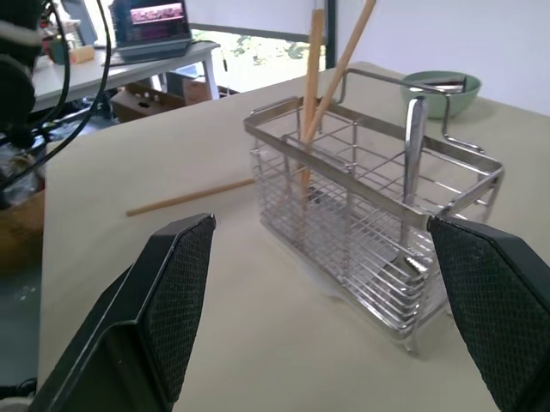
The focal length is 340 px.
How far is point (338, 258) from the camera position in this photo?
1.033ft

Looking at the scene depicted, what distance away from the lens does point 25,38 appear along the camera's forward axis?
294mm

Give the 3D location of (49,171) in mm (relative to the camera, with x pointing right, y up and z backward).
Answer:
(-380, 60, -578)

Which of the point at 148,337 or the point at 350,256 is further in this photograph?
the point at 350,256

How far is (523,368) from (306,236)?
0.927ft

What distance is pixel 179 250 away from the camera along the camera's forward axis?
73 mm

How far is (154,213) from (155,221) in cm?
2.0

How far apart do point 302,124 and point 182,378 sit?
0.286 metres

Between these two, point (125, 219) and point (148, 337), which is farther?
point (125, 219)

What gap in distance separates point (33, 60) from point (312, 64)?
256 millimetres

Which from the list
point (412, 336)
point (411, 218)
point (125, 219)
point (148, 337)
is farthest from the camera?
point (125, 219)

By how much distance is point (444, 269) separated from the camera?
92mm

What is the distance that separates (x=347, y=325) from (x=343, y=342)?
0.053ft

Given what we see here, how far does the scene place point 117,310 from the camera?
5.8cm

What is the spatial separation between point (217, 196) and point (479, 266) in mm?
414

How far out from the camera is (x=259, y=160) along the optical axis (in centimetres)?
33.5

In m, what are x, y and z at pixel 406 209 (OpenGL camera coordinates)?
(0.077, -0.002, -0.191)

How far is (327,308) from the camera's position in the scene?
1.021ft

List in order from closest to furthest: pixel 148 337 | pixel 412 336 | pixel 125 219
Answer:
pixel 148 337, pixel 412 336, pixel 125 219

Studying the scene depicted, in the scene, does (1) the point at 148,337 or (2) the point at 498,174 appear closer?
(1) the point at 148,337

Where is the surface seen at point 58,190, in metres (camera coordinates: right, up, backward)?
(-0.334, 0.025, -0.531)

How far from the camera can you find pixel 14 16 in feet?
0.935

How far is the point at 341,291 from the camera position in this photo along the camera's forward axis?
31.5 cm
